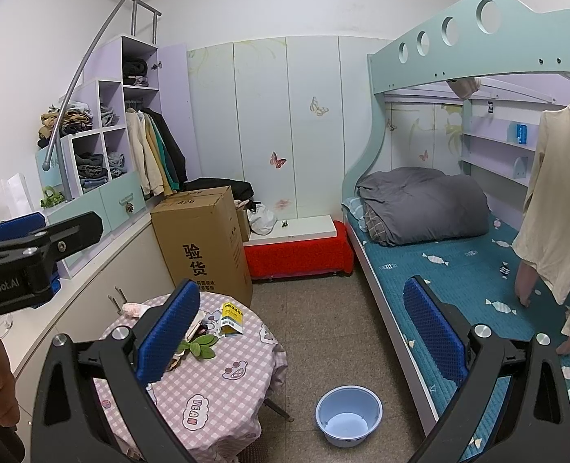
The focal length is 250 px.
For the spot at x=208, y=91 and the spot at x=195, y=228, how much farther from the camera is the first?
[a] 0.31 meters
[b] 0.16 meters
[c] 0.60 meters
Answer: a
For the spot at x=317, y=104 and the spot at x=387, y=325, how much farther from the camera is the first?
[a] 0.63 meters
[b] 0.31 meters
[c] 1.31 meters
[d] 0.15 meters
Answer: a
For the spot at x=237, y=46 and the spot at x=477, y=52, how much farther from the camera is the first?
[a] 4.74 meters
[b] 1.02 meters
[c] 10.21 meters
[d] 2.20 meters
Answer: b
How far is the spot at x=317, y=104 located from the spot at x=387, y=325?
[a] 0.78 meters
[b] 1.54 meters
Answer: b
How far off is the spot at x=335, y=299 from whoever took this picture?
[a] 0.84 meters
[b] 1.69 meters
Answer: b
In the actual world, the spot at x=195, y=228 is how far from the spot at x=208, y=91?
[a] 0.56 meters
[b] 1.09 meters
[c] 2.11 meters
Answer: b
